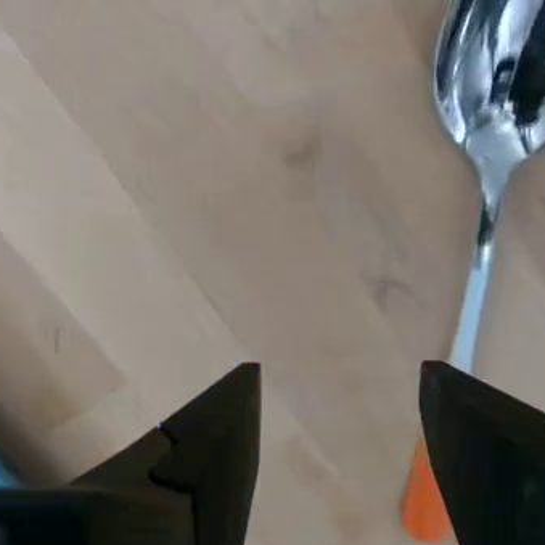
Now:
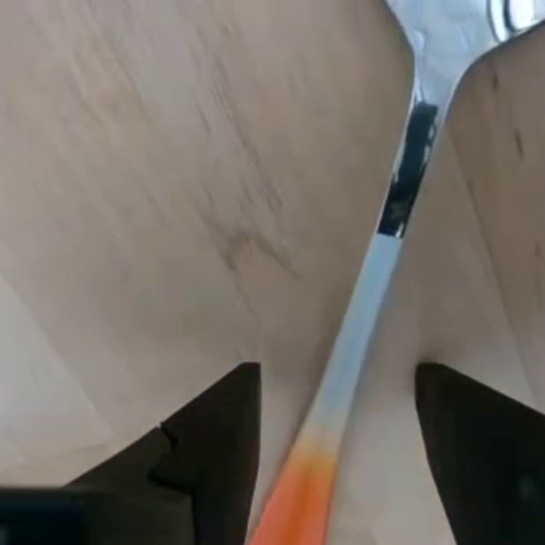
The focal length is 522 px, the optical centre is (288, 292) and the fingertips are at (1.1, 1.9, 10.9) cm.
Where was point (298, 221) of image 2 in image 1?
[418, 267]
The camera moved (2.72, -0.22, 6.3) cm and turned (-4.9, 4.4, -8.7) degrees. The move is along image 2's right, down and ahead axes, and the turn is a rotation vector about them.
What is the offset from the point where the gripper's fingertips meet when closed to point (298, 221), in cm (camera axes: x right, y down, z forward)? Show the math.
Same point in image 1: (418, 267)
Lens distortion: small
With the camera's turn undone = (418, 267) rotated by (4.9, -4.4, 8.7) degrees = (383, 240)
Shift in x = 383 - 298 = 85 px
Pixels from centre = 383 - 288 = 95 px
Depth = (focal length · move right - pixels from centre · move ahead) / shift = (522 · 2.72 - 95 · 6.3) / 85 = (1419.84 - 598.5) / 85 = 821.34 / 85 = 9.7 cm
Right of the camera = (x - centre x) · depth / focal length = (298 - 288) · 9.7 / 522 = 0.2 cm
Down from the camera = (y - centre y) · depth / focal length = (221 - 292) · 9.7 / 522 = -1.3 cm
From the fingertips = (right, down, depth) - fingertips = (0.2, -1.3, 9.7) - (1.1, 1.9, 10.9) = (-0.9, -3.2, -1.2) cm
If I closed now, would that point be between the fingertips? no
